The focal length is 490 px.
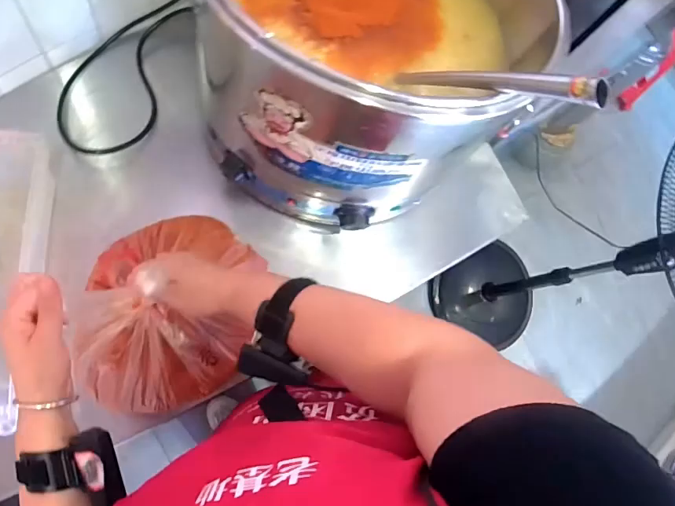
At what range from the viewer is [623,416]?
1631 millimetres

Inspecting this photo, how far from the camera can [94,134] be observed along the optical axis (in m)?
0.671

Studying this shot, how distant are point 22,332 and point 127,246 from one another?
264mm

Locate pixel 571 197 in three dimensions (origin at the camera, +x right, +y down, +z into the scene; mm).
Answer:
(960, -227, 1806)

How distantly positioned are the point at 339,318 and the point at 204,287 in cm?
13.9

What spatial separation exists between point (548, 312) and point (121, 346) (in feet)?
5.086

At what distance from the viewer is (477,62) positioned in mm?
591

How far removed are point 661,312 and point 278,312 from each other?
196.8cm

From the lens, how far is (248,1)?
526mm

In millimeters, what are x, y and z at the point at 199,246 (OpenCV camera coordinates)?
(-172, -8, 590)

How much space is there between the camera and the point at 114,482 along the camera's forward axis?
336 millimetres

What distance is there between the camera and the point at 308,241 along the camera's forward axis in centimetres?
110.0

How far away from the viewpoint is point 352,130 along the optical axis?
56.4 centimetres

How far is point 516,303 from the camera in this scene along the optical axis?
1601 millimetres

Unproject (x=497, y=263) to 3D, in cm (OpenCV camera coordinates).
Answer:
(53.1, 3.4, 154.8)

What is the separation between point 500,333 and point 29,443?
1560 mm

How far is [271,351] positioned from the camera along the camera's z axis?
449mm

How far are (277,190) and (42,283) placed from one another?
1.174ft
